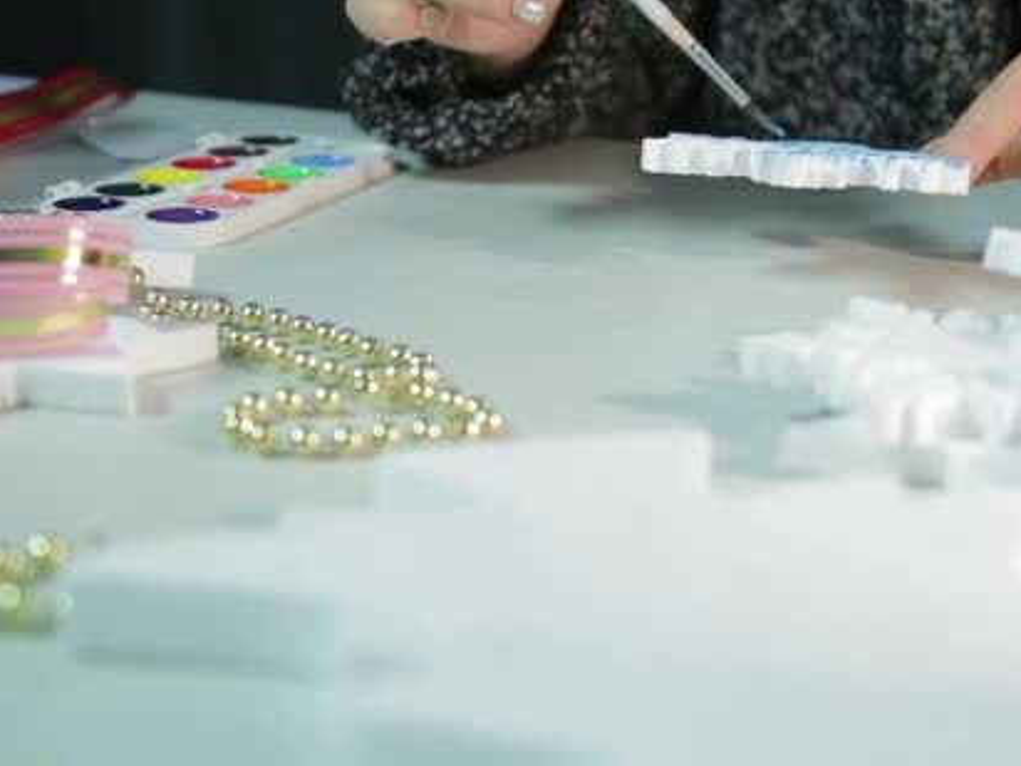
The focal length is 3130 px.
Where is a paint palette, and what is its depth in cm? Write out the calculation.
Position in the image: (226, 189)
Edges: (43, 209), (392, 162)
Apparent size = √((392 − 43)² + (209 − 162)²) = 352 px
Physical size ≈ 15.2 cm
Depth = focal length × physical size / apparent size = 3130 × 15.2 / 352 = 135.2 cm
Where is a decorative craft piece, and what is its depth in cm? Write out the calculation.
Position in the image: (806, 164)
Edges: (643, 152), (970, 177)
Apparent size = √((970 − 643)² + (177 − 152)²) = 328 px
Physical size ≈ 12.8 cm
Depth = focal length × physical size / apparent size = 3130 × 12.8 / 328 = 122.1 cm
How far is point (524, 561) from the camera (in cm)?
92.2
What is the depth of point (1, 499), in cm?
101.8
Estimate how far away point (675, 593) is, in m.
0.91
